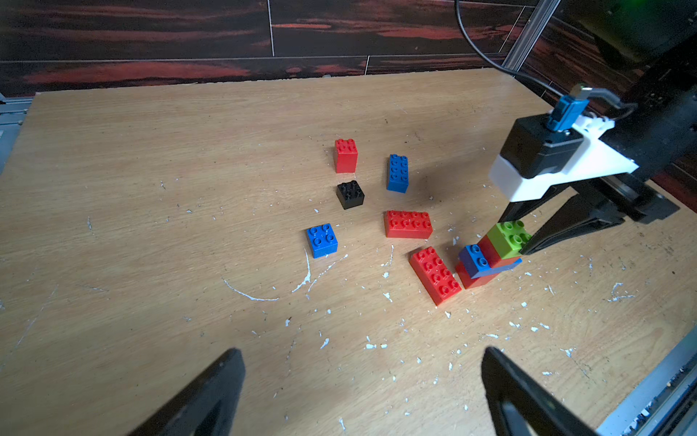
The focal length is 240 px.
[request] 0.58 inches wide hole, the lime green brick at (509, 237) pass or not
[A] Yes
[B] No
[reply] [B]
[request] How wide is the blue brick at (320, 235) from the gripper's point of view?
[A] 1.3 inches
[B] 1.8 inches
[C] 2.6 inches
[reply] [A]
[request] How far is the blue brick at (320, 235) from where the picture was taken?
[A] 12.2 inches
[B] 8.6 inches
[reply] [A]
